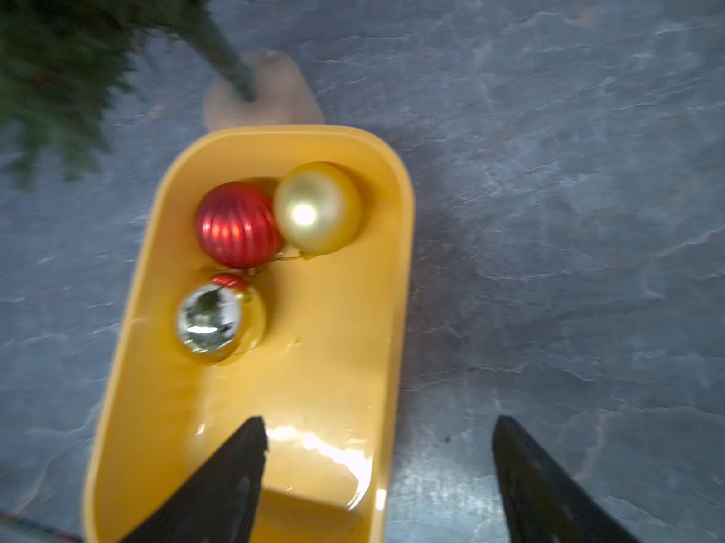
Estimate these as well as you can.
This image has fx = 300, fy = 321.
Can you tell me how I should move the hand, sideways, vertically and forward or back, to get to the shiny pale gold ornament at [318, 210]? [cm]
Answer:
left by 3.8 cm / up by 3.0 cm / forward by 12.3 cm
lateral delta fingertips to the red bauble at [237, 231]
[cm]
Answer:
left by 9.5 cm
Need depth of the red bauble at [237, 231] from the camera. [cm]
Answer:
around 20.2 cm
